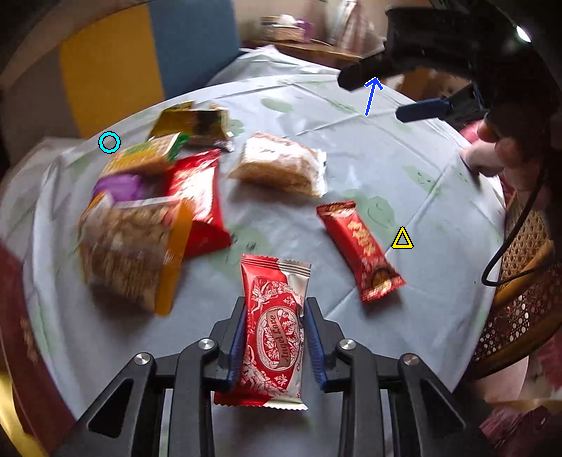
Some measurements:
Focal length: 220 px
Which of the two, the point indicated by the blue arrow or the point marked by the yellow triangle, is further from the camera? The point marked by the yellow triangle.
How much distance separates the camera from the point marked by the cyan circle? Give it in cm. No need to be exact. 22 cm.
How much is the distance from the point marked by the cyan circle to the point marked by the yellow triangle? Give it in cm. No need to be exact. 39 cm.
